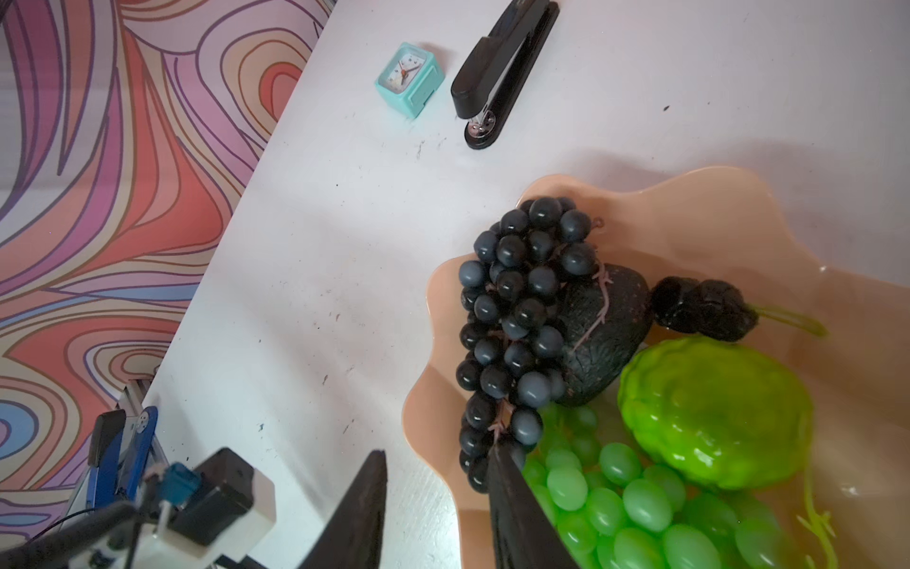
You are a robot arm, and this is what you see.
> In centimeters, what is the displacement from the camera's optical center to the dark avocado? Use the axes x right, y up, z backward.
9.1, -4.6, -18.6
> vector from the fingertips to the bumpy lime-green ball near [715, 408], camera axes (x right, y up, z backward), in centimeters?
12.0, 0.0, -4.2
> Give the black stapler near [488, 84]'s location relative to the fingertip point as (x, y, z) in centimeters; axes follow the camera with x right, y up, z backward.
4.5, 21.4, -18.6
